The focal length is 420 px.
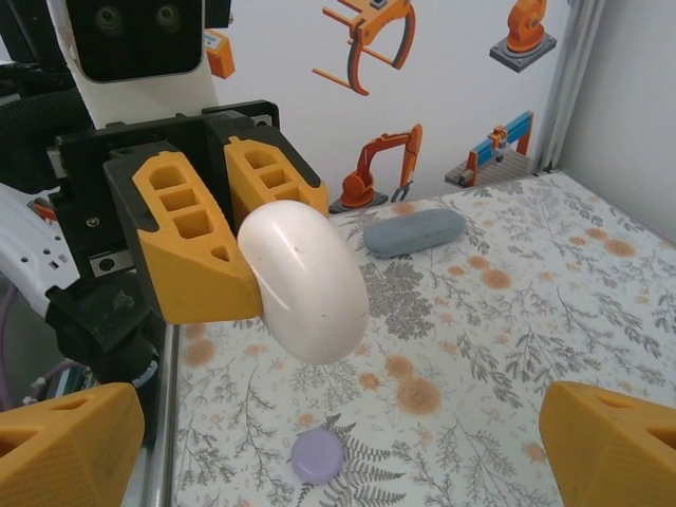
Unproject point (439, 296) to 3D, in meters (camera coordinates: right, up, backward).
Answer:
(0.136, -0.059, -0.562)

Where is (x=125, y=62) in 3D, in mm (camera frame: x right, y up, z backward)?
(-73, 64, -140)

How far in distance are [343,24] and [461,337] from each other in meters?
0.48

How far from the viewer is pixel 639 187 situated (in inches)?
27.81

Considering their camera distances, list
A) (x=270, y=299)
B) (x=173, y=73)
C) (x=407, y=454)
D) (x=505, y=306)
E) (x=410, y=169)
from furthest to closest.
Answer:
(x=410, y=169), (x=505, y=306), (x=407, y=454), (x=173, y=73), (x=270, y=299)

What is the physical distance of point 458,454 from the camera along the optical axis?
395 mm

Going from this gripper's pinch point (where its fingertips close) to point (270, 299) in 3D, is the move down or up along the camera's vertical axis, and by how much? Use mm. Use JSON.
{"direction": "up", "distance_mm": 21}

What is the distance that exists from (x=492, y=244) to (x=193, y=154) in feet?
1.82

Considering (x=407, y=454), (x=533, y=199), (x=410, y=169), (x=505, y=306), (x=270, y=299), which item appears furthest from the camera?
(x=410, y=169)

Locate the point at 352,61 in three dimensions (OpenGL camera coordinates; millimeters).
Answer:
(21, 302, -657)

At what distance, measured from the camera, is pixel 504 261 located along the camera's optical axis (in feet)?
1.99

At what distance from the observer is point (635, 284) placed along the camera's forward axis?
0.55 m

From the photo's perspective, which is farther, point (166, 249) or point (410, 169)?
point (410, 169)

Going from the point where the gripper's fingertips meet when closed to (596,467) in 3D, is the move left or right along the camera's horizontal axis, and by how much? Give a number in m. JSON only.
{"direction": "right", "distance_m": 0.047}

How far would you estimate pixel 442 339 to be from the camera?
50.4 cm

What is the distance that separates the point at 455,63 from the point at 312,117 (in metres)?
0.26

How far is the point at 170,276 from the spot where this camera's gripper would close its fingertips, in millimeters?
66

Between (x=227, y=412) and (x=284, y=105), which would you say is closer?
(x=227, y=412)

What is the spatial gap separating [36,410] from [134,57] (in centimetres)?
11.5

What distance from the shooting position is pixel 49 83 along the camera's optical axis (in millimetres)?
216

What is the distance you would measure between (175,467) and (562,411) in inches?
16.40

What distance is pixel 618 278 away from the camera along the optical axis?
0.56m

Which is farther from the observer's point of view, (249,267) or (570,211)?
(570,211)

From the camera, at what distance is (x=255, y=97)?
65.0 centimetres

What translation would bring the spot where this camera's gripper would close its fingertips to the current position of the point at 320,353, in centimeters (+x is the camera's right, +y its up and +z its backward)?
(-0.6, 0.7, -1.9)

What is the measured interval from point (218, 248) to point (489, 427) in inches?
15.28

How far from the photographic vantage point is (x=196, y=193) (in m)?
0.14
